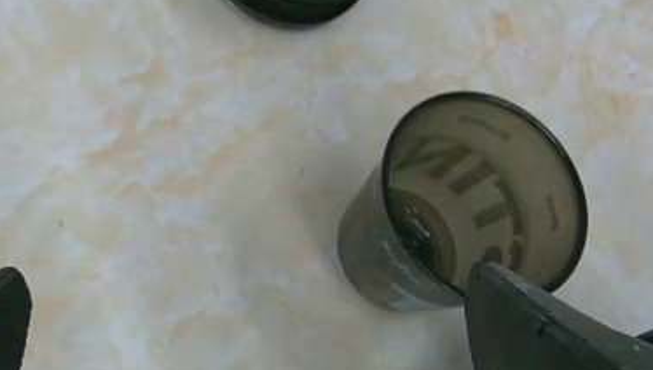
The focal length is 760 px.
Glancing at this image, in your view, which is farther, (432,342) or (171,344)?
(432,342)

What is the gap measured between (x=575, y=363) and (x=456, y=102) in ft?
0.735

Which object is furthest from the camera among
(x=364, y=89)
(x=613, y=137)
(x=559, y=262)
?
(x=613, y=137)

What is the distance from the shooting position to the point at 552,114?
0.451 metres

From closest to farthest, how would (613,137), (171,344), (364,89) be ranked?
(171,344)
(364,89)
(613,137)

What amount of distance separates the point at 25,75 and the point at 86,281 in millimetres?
107

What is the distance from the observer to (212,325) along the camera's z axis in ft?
1.129

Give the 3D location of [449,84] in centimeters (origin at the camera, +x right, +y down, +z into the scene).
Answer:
(6.8, -5.6, 43.4)

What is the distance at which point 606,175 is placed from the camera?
44.7cm

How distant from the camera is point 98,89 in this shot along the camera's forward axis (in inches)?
14.35

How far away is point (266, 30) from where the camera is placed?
1.336 feet

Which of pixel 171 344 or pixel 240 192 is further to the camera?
pixel 240 192

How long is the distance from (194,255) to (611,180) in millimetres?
245

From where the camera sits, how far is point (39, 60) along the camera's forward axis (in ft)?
1.179

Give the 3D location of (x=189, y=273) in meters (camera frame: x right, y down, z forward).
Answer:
(-0.065, 0.041, 0.349)

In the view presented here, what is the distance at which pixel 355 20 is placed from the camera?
1.406 feet

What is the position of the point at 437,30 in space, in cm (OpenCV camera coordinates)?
(6.2, -8.9, 44.4)

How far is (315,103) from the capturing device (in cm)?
40.1

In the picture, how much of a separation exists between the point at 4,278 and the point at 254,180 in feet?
0.804

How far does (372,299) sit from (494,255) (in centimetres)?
6.0

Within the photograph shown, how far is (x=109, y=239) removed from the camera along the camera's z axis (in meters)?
0.341
